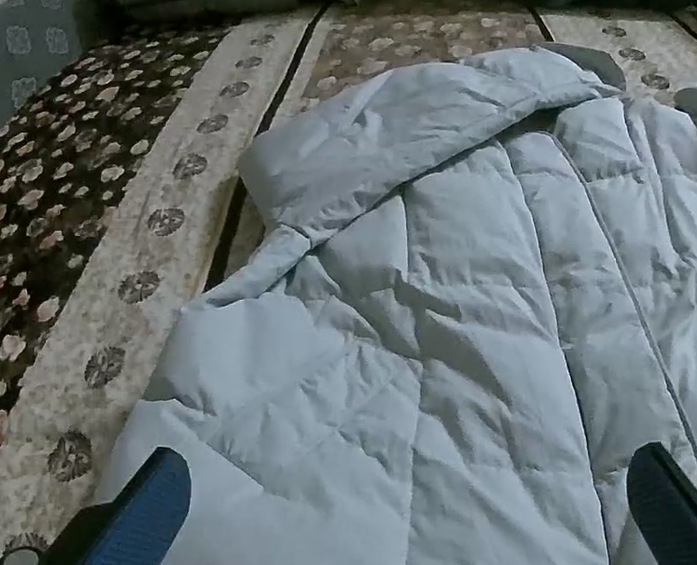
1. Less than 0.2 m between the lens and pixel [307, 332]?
no
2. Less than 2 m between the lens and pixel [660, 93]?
yes
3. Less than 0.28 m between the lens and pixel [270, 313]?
no
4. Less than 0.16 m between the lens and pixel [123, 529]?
yes
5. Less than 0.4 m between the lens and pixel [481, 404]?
yes
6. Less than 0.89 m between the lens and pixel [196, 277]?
yes
